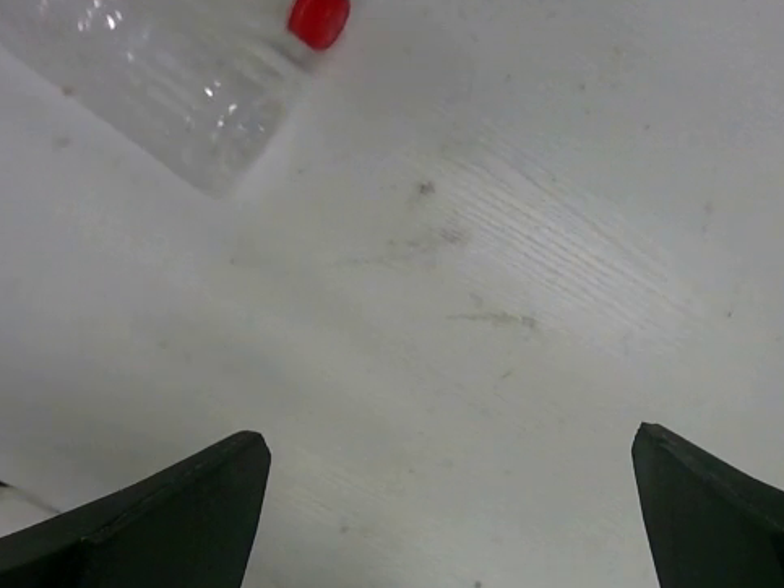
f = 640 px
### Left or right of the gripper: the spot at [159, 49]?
left

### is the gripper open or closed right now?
it's open

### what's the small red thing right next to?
a clear plastic object

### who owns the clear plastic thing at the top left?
i can't tell who owns it from the photo.

